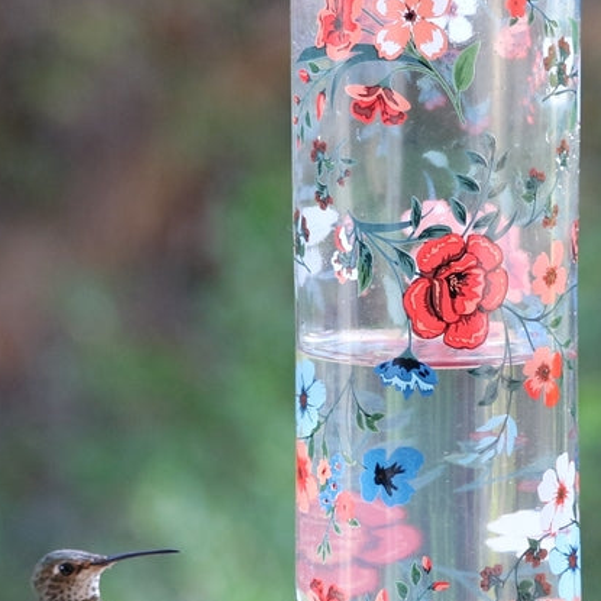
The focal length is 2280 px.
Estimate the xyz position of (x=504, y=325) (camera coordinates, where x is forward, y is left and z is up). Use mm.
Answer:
(2204, -198, -24)

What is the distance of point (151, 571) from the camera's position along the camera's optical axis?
17.5ft

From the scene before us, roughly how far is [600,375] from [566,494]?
4.05 meters

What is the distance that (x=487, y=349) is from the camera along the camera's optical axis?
219cm

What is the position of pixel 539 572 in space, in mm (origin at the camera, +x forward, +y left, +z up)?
(2232, -234, -267)

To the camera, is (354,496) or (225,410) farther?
(225,410)

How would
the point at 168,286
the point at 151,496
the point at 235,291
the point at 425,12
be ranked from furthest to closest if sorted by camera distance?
the point at 168,286
the point at 235,291
the point at 151,496
the point at 425,12

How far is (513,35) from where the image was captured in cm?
219

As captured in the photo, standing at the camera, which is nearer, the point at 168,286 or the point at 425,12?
the point at 425,12

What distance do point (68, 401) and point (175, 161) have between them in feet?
2.86

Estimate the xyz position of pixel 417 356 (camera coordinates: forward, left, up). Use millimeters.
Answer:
(2183, -112, -54)

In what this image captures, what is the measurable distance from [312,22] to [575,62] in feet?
0.87

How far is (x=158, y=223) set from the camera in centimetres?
710

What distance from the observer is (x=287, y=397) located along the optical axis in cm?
560

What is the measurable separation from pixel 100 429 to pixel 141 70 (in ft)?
3.48

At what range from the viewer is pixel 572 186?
2.30 meters

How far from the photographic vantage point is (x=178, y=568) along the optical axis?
15.9ft

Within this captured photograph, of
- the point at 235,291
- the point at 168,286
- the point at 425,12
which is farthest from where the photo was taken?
the point at 168,286

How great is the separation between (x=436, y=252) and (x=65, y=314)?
14.5ft

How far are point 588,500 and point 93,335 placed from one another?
5.11 ft

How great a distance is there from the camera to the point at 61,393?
7118 mm

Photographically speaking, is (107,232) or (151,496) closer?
(151,496)

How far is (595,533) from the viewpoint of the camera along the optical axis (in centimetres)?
582
